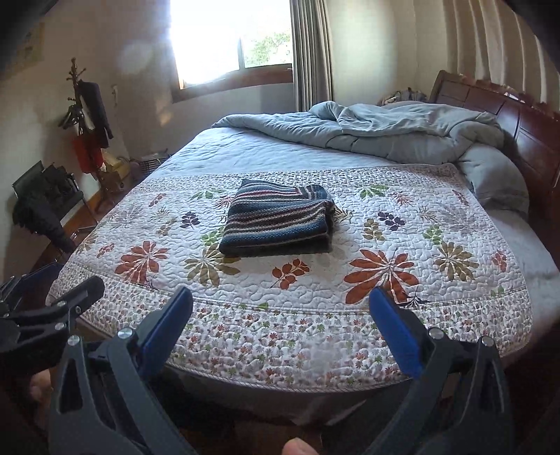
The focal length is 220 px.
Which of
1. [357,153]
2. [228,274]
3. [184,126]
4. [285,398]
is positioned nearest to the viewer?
[285,398]

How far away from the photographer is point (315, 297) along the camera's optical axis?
395mm

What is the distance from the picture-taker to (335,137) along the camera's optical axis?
101.9 centimetres

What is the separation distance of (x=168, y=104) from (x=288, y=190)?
231.5cm

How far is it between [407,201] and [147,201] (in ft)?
3.252

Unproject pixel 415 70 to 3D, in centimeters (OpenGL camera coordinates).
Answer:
(139.8, 165.7, -142.1)

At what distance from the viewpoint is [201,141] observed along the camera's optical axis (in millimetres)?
1358

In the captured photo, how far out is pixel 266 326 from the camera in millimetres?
360

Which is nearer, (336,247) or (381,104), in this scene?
(336,247)

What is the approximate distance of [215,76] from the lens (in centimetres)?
181.1

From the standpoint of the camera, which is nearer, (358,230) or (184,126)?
(358,230)

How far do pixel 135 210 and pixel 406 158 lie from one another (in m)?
1.174

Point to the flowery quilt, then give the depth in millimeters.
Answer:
[315, 315], 367 millimeters

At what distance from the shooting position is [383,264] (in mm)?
434

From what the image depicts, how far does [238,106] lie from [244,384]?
2.318 metres

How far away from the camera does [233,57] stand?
1.677m

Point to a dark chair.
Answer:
(46, 203)

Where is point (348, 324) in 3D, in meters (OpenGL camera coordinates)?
(0.120, -0.169, -0.345)

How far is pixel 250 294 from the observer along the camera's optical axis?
16.26 inches
